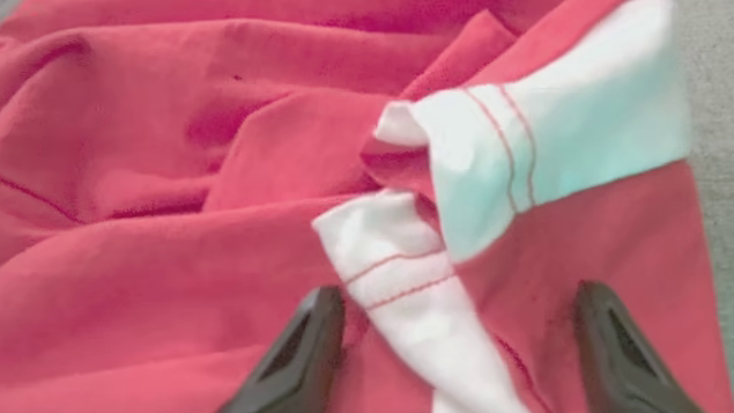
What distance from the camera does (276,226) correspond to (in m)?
0.116

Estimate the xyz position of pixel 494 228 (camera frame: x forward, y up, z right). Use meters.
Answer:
(0.097, -0.004, 0.022)

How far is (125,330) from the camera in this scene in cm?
12.6

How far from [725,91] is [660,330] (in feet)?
0.338

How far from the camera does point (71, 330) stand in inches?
5.05

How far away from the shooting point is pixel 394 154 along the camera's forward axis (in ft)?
0.363

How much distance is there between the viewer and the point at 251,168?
0.136 meters

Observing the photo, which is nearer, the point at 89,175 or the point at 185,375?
the point at 185,375

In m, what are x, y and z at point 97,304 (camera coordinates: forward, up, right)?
(0.127, -0.021, -0.056)

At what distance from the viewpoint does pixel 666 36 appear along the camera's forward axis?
0.352ft

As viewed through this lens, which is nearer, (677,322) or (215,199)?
(677,322)

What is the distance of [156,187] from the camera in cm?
15.1

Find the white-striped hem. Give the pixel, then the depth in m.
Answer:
(450, 338), 0.092 m

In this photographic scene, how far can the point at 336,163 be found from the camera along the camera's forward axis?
0.129 meters

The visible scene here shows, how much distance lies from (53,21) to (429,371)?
18.1 centimetres

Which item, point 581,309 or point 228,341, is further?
point 228,341

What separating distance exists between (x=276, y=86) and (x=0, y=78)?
7.4 centimetres

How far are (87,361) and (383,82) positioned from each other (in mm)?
96
